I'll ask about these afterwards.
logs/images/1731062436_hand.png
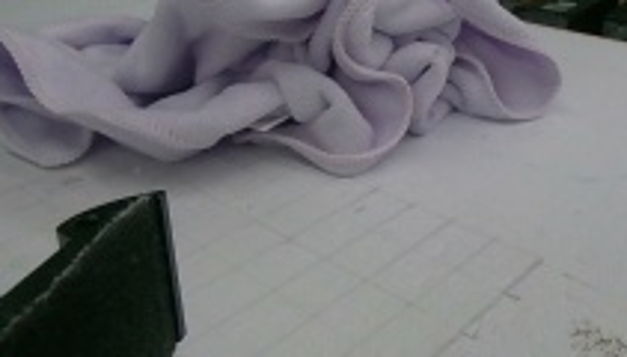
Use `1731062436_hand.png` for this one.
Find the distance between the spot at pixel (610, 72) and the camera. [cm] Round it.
37 cm
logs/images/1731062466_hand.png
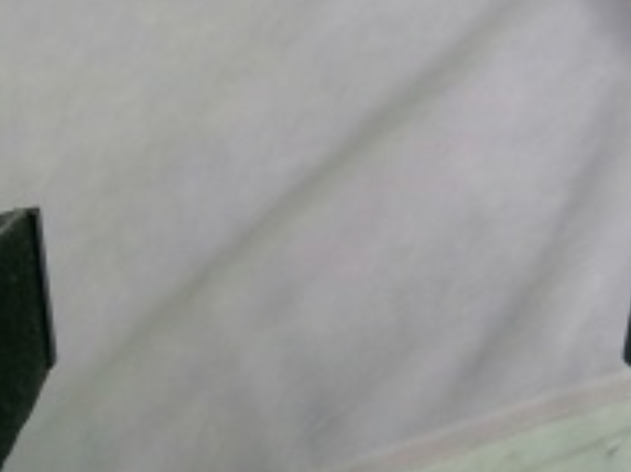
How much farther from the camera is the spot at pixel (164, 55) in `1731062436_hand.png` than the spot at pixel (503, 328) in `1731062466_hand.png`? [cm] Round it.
10 cm
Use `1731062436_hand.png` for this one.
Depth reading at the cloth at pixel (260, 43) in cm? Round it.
30 cm
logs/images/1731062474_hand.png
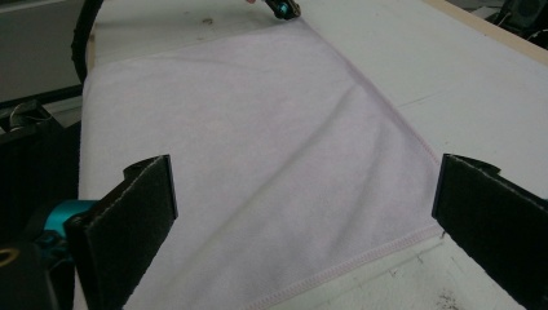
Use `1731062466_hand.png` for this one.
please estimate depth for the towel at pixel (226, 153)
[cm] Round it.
23 cm
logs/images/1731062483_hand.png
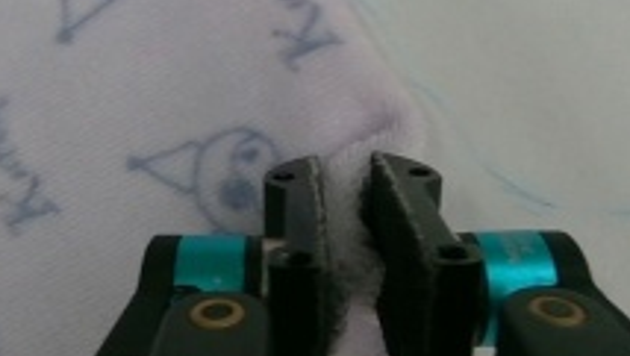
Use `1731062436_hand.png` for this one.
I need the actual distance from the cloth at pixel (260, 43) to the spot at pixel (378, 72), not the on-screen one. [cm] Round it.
6 cm
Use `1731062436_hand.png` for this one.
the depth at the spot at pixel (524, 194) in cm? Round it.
25 cm
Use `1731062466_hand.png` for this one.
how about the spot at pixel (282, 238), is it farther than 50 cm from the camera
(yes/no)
no
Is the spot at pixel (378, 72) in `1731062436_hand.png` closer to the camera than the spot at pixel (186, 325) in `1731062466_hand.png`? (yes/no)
no
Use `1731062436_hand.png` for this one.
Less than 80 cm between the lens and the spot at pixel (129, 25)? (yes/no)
yes
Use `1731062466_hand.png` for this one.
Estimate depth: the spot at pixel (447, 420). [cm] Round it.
20 cm
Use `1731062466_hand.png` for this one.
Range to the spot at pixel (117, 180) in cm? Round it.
22 cm
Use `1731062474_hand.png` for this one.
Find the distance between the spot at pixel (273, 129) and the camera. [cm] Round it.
28 cm
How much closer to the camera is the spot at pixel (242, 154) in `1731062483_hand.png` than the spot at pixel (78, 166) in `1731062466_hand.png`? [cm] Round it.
11 cm
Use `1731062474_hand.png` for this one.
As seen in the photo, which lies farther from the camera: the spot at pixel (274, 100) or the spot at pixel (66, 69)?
the spot at pixel (66, 69)
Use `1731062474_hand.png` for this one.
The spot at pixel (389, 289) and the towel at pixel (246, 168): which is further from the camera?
the towel at pixel (246, 168)
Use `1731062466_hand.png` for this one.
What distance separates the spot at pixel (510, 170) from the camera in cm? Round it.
24 cm
